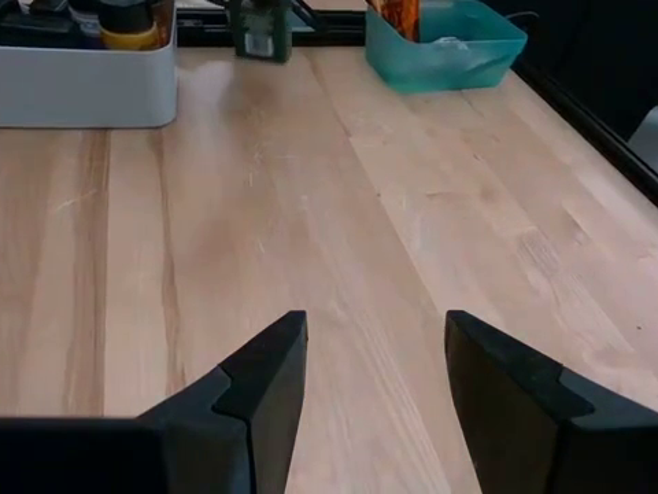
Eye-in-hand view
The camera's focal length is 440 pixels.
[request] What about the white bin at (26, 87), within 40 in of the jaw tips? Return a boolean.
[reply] true
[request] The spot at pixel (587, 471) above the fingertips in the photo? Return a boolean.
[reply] false
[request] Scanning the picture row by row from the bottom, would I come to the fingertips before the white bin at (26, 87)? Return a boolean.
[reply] true
